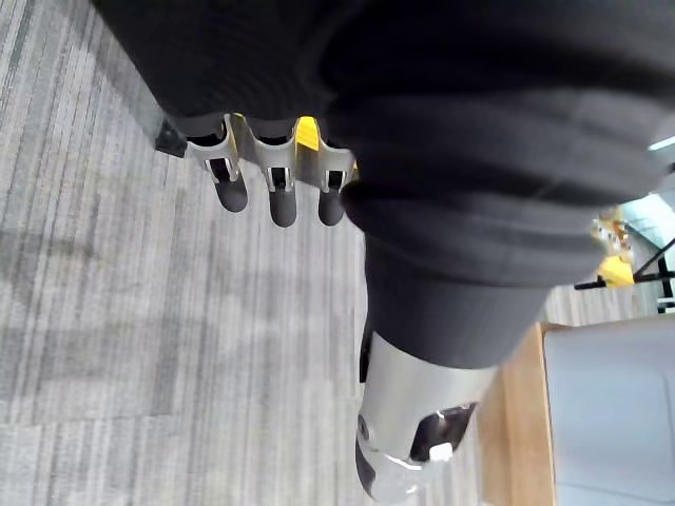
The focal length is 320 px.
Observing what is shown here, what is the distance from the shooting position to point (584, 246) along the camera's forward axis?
0.207 feet

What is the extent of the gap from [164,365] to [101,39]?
0.570 meters

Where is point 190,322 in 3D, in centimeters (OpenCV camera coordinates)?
(-27.1, 10.0, 55.4)

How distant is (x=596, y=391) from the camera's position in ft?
2.681

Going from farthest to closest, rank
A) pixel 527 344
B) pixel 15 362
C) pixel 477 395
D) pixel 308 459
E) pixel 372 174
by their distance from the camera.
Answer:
pixel 527 344 → pixel 308 459 → pixel 15 362 → pixel 477 395 → pixel 372 174

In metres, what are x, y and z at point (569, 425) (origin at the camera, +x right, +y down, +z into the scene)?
(0.597, 0.431, 0.857)

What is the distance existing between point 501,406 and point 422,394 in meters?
1.105

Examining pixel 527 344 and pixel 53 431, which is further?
pixel 527 344

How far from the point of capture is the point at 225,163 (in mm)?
152

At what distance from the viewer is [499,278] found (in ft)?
0.205

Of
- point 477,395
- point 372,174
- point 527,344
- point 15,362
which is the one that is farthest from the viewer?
point 527,344

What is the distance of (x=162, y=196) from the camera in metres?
0.563

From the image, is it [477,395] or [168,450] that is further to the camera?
[168,450]

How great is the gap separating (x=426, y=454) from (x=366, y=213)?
0.076 m

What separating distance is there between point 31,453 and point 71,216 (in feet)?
1.087

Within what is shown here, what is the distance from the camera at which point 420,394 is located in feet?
0.268

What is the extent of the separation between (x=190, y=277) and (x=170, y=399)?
20.0 centimetres

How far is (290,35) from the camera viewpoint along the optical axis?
0.199 feet

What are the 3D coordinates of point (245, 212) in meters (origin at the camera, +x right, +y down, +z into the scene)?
(-0.205, -0.105, 0.646)

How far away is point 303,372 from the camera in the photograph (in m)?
0.666

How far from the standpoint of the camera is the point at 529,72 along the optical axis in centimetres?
4.7
